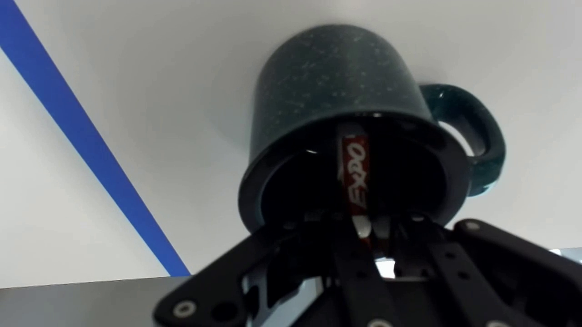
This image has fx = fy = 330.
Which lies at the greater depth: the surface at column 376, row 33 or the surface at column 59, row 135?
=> the surface at column 59, row 135
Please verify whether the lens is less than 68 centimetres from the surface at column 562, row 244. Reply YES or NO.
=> YES
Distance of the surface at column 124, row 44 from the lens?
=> 18.5 centimetres
